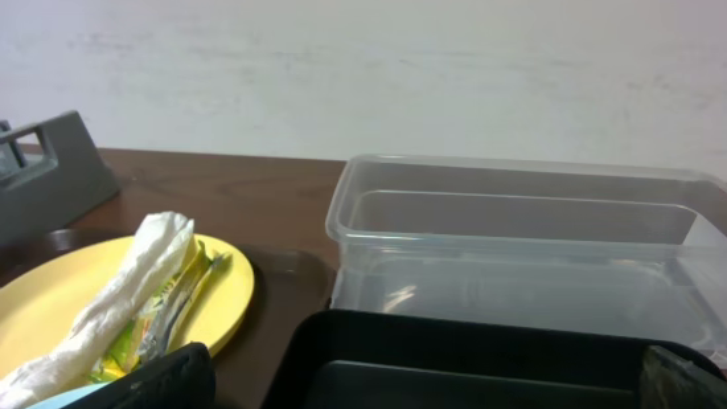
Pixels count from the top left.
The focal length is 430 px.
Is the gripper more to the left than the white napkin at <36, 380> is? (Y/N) N
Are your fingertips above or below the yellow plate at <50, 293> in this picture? below
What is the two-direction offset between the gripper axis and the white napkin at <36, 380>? 8.6 inches to the left, then 4.3 inches down
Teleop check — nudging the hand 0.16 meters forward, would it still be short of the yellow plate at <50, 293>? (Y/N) Y
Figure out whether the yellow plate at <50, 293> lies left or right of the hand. left
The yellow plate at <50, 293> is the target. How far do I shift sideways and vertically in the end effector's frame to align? 11.6 inches to the left, then 4.6 inches down
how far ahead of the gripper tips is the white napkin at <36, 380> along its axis about 4.4 inches
